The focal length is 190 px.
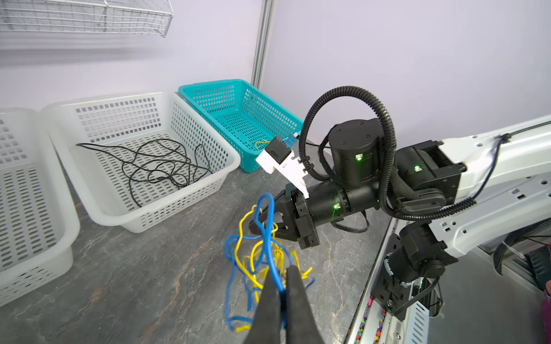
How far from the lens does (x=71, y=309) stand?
28.4 cm

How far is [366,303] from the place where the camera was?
0.399 meters

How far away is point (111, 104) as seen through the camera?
473 millimetres

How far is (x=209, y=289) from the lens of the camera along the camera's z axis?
1.125 ft

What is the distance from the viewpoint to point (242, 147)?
46.7cm

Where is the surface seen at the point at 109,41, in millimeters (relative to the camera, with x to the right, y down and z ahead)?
(-403, -282, 459)

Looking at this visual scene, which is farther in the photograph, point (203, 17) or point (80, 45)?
point (203, 17)

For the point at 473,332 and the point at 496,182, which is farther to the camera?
the point at 473,332

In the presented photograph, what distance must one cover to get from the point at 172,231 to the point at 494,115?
31.96 inches

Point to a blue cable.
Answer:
(270, 256)

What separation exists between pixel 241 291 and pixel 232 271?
3.8cm

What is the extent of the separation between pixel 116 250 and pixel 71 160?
0.536 ft

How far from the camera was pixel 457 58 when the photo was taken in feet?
1.624

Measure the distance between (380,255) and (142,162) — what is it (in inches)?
24.92

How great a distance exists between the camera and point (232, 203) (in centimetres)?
47.7

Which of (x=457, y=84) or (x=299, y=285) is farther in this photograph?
(x=457, y=84)

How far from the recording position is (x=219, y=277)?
35.9 cm

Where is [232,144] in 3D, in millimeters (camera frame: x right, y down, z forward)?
(-122, -60, 507)
